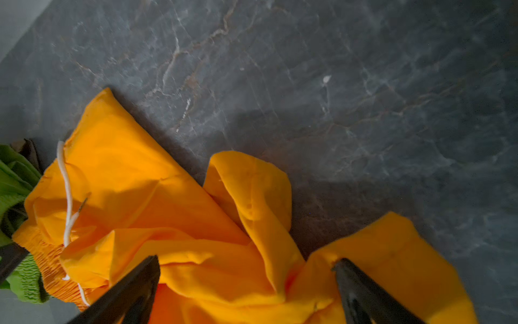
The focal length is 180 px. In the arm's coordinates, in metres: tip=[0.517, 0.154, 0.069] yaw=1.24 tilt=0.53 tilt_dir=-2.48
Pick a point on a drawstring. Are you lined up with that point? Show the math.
Drawstring: at (71, 218)
Spot straight below the gripper: (254, 253)
Error right in the image ≈ -0.272 m
Error up in the image ≈ -0.047 m, ignoring height (the point only appears above the landing spot because of the viewpoint)
Image right, in the arm's axes = (cos(yaw), sin(yaw)) = (cos(1.24), sin(1.24)) = (0.325, 0.946)
Image up, in the arm's axes = (-sin(yaw), cos(yaw)) = (-0.946, 0.325)
Move = error right × image right + error up × image up = -0.272 × (0.325, 0.946) + (-0.047) × (-0.946, 0.325) = (-0.044, -0.273) m
New position = tip + move = (0.517, 0.154) + (-0.044, -0.273) = (0.473, -0.119) m
Length of the move = √((-0.044)² + (-0.273)²) = 0.277 m
Lined up (within 0.02 m)? 0.277 ≥ 0.02, so no
